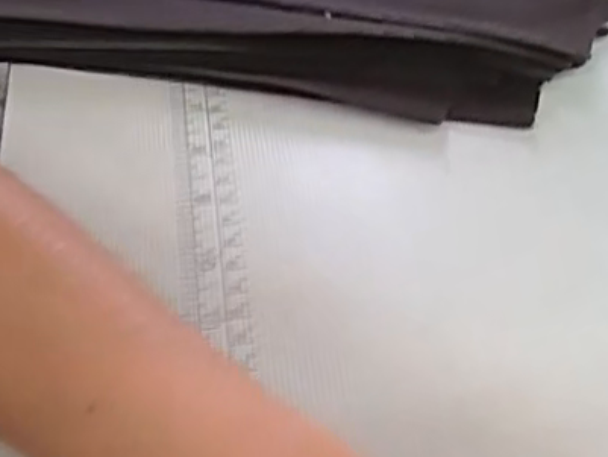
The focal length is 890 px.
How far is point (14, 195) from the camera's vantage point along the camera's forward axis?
0.25 meters

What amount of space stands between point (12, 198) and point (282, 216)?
3.75 inches

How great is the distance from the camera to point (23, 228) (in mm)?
242

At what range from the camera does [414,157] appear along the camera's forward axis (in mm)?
327

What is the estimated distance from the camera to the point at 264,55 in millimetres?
344

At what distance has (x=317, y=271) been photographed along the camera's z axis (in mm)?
289

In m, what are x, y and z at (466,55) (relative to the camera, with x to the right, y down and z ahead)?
(0.062, -0.066, 0.339)

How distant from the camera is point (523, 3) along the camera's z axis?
1.221 feet

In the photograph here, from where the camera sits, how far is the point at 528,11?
0.37 meters

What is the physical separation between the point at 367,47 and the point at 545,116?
2.87 inches

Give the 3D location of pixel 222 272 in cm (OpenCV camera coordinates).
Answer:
(-2.7, 1.4, 29.2)

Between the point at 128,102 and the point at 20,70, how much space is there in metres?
0.05

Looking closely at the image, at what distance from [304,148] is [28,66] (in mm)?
123

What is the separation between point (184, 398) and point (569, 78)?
0.714ft

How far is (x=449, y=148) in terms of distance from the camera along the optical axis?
1.070 feet

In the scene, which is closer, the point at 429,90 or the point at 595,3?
the point at 429,90

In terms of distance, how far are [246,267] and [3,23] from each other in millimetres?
158

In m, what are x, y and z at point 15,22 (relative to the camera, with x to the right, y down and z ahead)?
(-0.118, -0.085, 0.365)

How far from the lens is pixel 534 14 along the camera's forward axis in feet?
1.21
